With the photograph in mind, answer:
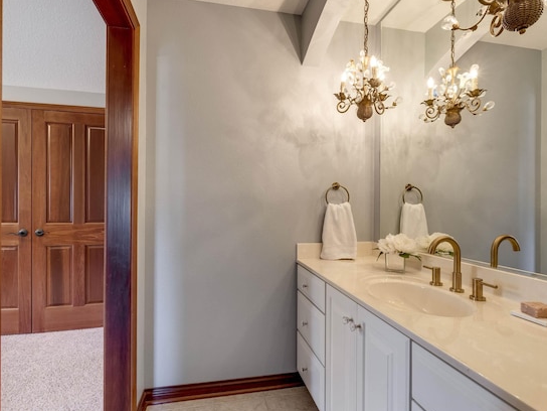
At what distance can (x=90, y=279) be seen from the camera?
8.85ft

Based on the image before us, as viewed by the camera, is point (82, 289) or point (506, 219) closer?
point (506, 219)

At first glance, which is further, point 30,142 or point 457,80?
point 30,142

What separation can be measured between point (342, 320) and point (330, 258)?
627 mm

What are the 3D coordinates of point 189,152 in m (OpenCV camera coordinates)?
(-0.54, -0.34, 1.76)

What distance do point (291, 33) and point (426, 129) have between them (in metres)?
1.10

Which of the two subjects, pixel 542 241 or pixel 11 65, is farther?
pixel 11 65

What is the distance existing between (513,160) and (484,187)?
0.58ft

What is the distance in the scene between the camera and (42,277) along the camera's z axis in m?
2.59

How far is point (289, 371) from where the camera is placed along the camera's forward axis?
74.8 inches

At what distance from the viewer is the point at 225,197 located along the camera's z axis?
5.95ft

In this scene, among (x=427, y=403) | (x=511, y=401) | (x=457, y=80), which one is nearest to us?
(x=511, y=401)

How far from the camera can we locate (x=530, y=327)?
0.87 metres

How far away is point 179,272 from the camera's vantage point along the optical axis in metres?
1.76

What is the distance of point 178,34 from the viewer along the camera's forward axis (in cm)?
174

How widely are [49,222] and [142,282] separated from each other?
1643 millimetres

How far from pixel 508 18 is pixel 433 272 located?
1016mm

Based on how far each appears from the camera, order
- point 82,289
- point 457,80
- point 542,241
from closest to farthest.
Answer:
point 542,241, point 457,80, point 82,289

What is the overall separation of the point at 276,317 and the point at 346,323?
77cm

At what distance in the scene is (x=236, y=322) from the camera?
1.83 m

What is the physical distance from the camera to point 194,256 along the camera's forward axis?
177 cm

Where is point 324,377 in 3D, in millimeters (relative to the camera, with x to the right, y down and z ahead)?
(261, 884, 1437)

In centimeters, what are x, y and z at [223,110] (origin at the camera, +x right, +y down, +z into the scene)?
(-33, -62, 180)
